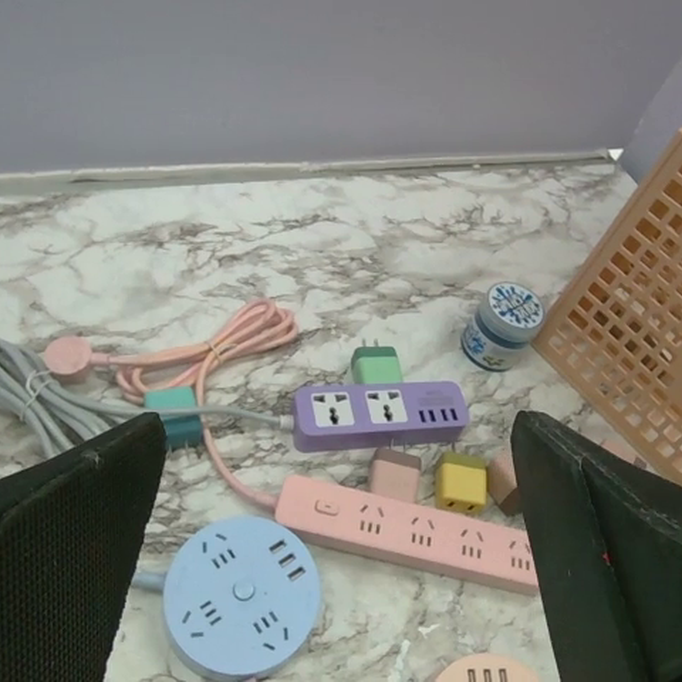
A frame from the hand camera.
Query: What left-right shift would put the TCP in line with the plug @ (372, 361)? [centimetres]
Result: right 1.4 cm
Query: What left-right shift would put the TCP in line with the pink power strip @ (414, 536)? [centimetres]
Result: right 4.5 cm
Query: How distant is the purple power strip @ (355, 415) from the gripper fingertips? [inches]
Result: 15.3 in
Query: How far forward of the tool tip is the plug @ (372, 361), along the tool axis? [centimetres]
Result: 28.2 cm
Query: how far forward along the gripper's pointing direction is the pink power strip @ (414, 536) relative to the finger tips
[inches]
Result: 4.5 in
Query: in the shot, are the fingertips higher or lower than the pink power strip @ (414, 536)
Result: higher
